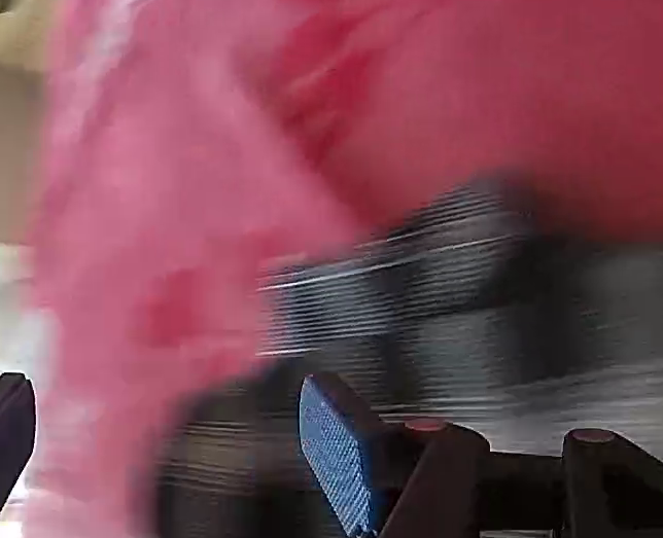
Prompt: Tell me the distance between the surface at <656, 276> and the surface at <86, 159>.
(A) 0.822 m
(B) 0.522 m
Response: (B) 0.522 m

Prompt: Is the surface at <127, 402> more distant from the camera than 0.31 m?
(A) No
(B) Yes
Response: (B) Yes

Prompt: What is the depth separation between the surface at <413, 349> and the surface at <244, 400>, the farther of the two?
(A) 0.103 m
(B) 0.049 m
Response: (B) 0.049 m

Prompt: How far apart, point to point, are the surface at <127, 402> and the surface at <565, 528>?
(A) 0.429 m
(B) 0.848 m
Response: (A) 0.429 m

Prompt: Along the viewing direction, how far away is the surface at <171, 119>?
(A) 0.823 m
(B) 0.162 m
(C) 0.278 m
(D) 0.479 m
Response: (D) 0.479 m

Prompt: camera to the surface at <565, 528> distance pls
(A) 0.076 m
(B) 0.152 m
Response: (A) 0.076 m

